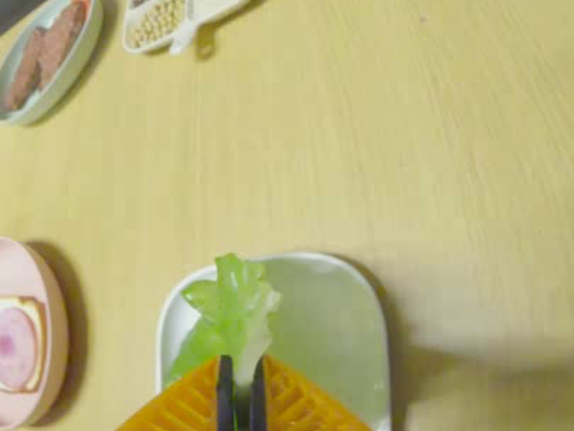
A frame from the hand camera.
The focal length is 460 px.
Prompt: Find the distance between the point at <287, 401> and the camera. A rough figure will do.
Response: About 5 inches

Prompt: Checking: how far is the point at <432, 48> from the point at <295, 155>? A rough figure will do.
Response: About 5 inches

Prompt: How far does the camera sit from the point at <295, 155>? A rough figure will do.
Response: About 11 inches

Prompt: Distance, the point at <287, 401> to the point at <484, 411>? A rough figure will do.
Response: About 5 inches

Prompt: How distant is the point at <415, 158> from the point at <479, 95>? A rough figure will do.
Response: About 2 inches

